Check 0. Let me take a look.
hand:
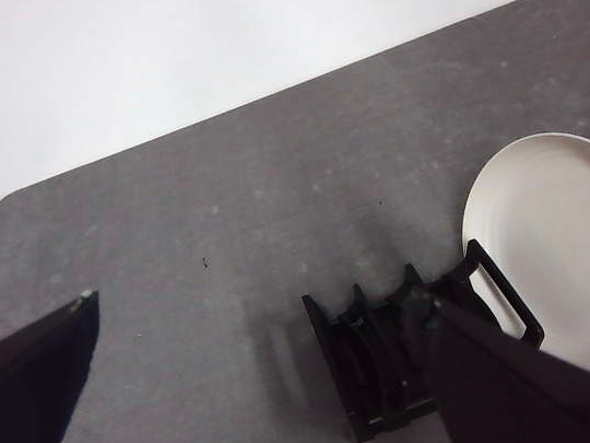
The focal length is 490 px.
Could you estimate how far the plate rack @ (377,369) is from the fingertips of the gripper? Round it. 0.38m.
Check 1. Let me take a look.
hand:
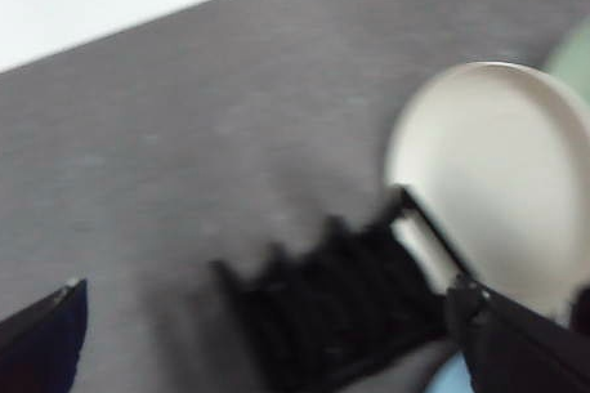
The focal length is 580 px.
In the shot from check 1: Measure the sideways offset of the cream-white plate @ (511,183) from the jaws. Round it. Right by 0.19m.
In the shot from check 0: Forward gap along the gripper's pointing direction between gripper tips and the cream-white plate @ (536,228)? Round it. 0.31m.
